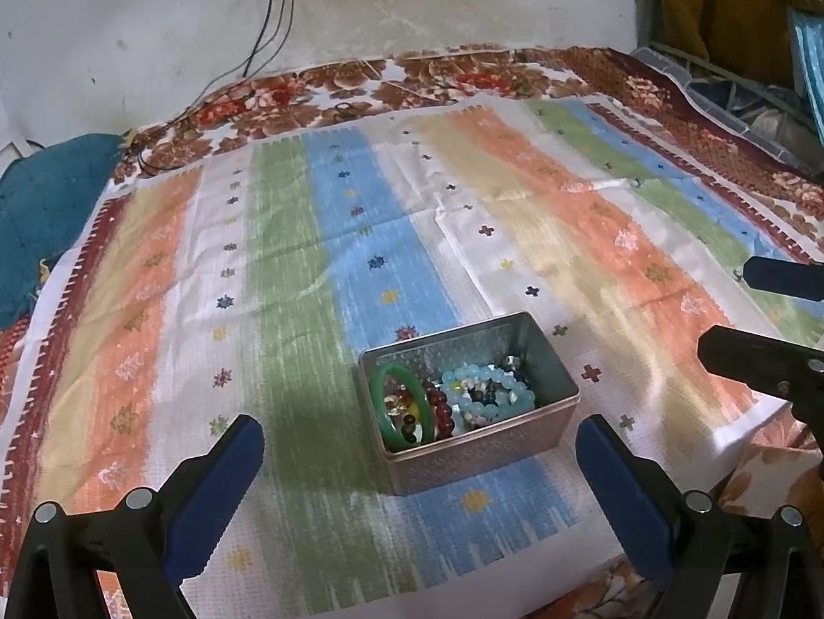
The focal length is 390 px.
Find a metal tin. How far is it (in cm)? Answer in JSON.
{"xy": [424, 467], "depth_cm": 23.8}
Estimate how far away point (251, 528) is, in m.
0.236
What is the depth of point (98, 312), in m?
0.408
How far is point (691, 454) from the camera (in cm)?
24.9
